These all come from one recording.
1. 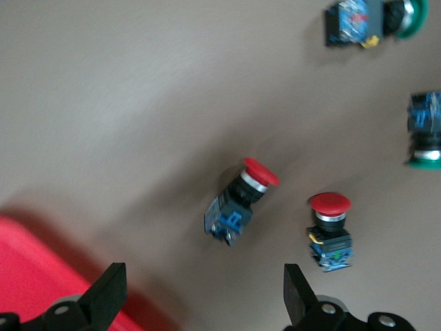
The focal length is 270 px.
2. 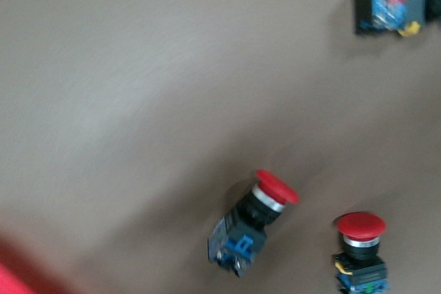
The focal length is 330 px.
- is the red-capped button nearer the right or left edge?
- right
